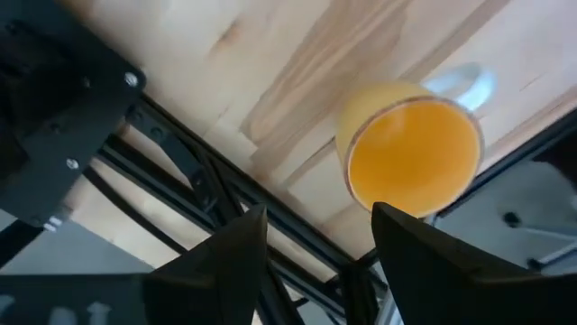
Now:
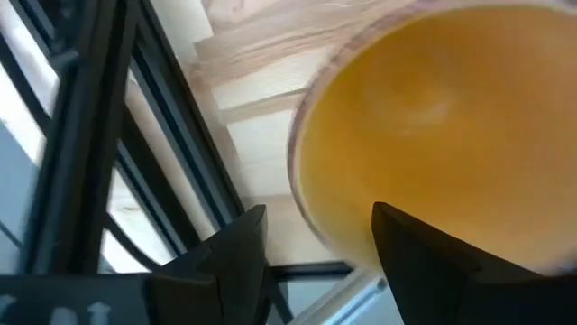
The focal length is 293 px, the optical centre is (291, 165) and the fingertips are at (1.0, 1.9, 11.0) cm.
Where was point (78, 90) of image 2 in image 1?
[225, 214]
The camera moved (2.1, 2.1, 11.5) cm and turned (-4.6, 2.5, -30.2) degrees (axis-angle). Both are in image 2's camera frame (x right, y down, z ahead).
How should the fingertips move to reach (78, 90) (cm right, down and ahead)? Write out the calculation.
In image 1: (225, 214)
Lens distortion: small
With the camera's turn undone = (225, 214) rotated by (4.6, -2.5, 30.2) degrees = (203, 148)
Parallax in x = 203 - 78 = 125 px
Pixels from centre = 203 - 291 = -88 px
Depth = (focal length * move right - pixels from centre * move ahead) / parallax = (293 * 2.1 - (-88) * 11.5) / 125 = (615.3 - (-1012)) / 125 = 1627.3 / 125 = 13.0 cm
Right of the camera ~ -9.6 cm
Down from the camera ~ -3.4 cm
From the fingertips = (right, down, depth) - fingertips = (-9.6, -3.4, 13.0) - (1.0, 1.9, 11.0) = (-10.6, -5.3, 2.0) cm
Between the fingers? no
